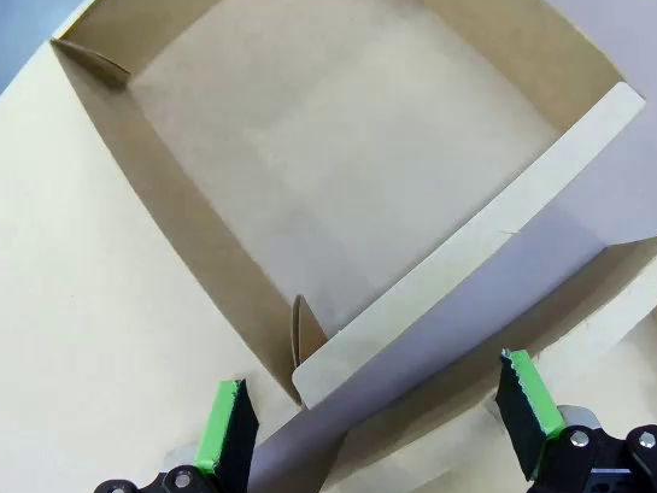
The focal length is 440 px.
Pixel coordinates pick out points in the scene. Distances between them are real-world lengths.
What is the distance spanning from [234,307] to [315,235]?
0.278 feet

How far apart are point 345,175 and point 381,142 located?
0.094 feet

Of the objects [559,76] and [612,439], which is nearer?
[612,439]

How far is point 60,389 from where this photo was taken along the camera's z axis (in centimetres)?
16.6

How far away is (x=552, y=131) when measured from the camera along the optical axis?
0.231 meters

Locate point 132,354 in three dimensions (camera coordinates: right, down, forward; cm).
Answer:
(-8.2, 4.4, 16.6)

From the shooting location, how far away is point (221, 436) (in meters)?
0.106

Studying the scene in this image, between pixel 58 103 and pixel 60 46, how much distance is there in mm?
52

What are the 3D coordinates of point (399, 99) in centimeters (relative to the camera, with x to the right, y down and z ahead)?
(4.2, -8.8, 24.9)

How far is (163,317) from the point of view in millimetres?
168

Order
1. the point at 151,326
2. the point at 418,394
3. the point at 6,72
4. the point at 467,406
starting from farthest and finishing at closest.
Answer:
1. the point at 6,72
2. the point at 418,394
3. the point at 151,326
4. the point at 467,406

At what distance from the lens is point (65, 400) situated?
0.541 ft

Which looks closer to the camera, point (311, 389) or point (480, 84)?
point (311, 389)

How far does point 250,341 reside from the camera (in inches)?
6.50

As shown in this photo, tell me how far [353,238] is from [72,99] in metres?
0.171

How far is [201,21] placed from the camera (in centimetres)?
27.8

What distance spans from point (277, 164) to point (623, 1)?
0.277 meters

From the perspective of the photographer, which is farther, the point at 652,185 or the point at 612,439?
the point at 652,185

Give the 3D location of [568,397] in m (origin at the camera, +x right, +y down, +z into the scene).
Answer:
(0.138, 0.086, 0.215)

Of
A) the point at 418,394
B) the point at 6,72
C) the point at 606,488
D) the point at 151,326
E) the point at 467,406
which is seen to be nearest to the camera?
the point at 606,488

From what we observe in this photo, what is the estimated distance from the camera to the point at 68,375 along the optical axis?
0.547ft

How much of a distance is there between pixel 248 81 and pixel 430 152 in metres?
0.124

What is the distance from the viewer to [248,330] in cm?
17.1
